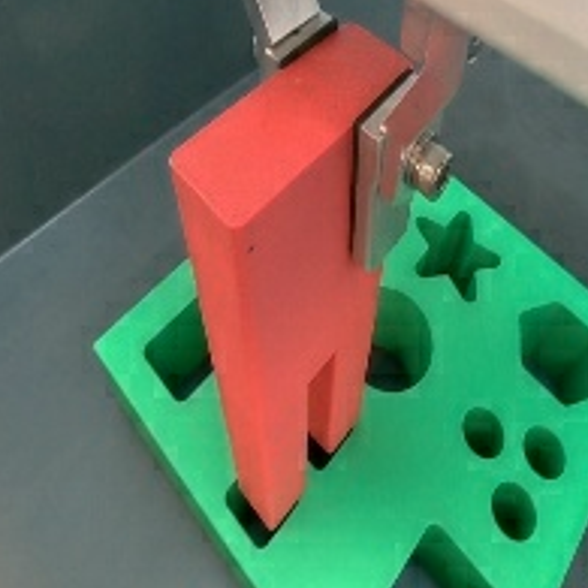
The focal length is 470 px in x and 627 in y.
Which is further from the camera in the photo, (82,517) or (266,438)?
(82,517)

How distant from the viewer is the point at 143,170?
39.4cm

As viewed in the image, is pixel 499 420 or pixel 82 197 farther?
pixel 82 197

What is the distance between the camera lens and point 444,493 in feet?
0.745

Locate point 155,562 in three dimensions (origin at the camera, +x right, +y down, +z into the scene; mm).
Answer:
(-75, 109, 255)

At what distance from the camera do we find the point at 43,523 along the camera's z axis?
0.864 feet

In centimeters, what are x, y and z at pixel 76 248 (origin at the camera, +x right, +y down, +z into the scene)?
(-16.0, -2.5, 35.4)

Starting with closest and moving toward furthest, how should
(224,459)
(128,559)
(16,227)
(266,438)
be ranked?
1. (266,438)
2. (224,459)
3. (128,559)
4. (16,227)

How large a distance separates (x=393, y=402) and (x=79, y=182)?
27.8cm

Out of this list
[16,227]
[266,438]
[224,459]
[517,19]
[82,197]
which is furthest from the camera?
[82,197]

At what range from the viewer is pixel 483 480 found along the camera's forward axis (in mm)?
230

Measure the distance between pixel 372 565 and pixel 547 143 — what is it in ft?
0.901

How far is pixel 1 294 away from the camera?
1.097ft

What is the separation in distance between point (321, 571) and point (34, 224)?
29.1cm

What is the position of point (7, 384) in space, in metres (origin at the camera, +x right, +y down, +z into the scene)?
(-0.180, 0.043, 0.301)

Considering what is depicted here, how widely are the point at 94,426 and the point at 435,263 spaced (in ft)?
0.767

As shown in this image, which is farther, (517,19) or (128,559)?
(128,559)

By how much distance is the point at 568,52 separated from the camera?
2.62 inches

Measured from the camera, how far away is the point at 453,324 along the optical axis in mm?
271

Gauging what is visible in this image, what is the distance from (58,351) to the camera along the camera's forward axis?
0.312m

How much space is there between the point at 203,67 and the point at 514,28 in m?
0.384

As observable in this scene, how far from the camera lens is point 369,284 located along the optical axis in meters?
0.164

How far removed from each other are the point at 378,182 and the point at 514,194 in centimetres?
29.4
